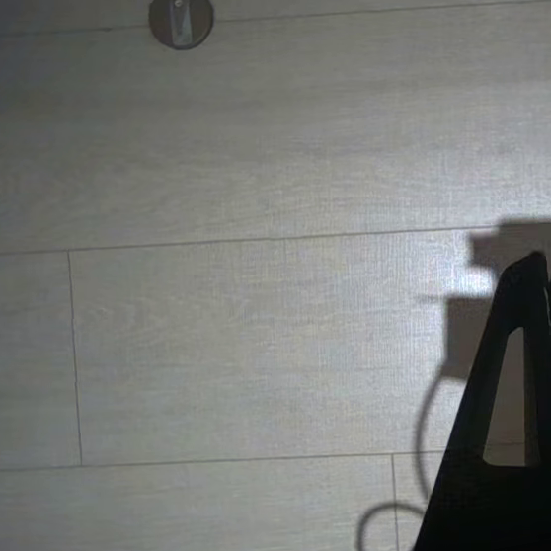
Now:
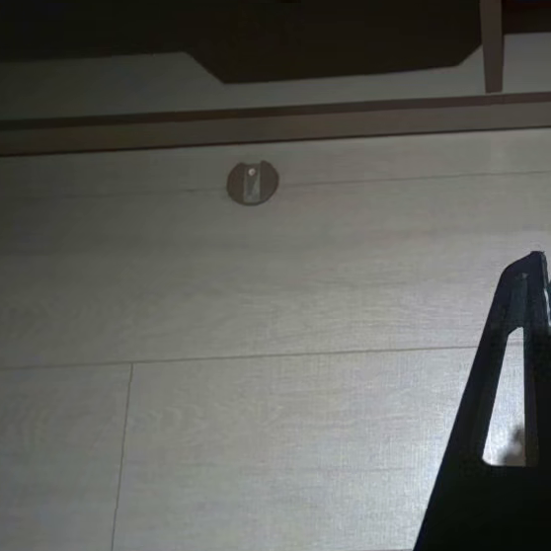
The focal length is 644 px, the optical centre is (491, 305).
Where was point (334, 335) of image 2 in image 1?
[300, 215]
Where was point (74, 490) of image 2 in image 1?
[28, 393]
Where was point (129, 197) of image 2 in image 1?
[29, 40]
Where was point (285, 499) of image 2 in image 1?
[262, 401]
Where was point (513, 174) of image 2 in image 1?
[513, 3]
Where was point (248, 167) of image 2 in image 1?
out of view
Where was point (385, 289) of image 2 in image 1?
[358, 159]
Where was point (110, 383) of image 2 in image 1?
[46, 275]
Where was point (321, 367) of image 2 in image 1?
[288, 255]
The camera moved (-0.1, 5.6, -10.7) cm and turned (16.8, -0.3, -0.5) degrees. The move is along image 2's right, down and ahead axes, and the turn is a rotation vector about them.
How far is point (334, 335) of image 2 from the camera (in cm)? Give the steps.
Match in image 1: (300, 215)
Lens distortion: small
Corrected for the turn = (300, 215) rotated by (-16.8, 0.3, 0.5) degrees = (303, 404)
Parallax in y = 404 - 335 = 69 px
Pixels from centre = 404 - 305 = 99 px
Depth = (focal length × move down - pixels from centre × move ahead) / parallax = (644 × 5.6 - 99 × (-10.7)) / 69 = (3606.4 - (-1059.3)) / 69 = 4665.7 / 69 = 67.6 cm
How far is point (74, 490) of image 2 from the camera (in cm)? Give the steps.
Match in image 1: (28, 393)
Lens distortion: too large to triangulate
Estimated depth ≈ 64.7 cm
